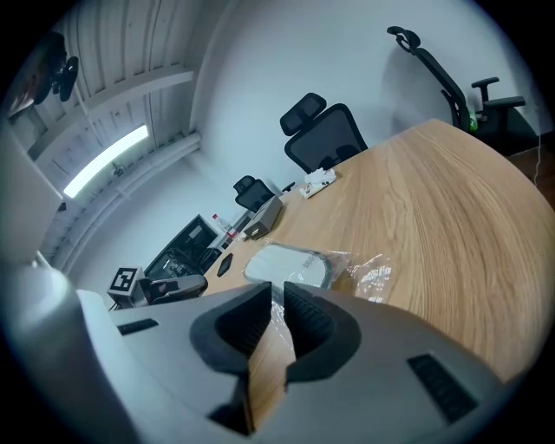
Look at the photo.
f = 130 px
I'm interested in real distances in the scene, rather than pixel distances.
The Euclidean distance from the point at (301, 170) to the point at (329, 280) measures 163 centimeters.
The Euclidean distance from the point at (174, 131) to the point at (252, 148) measures 201 centimeters.
The Euclidean distance from the point at (191, 179) to the point at (175, 271) measures 202 centimeters.
From the viewpoint of this photo, the point at (175, 271) is 219 centimeters away.
From where the picture was taken, the point at (262, 172) is about 197 centimeters away.
Measured from the camera, the point at (301, 170) is 160 centimeters away.
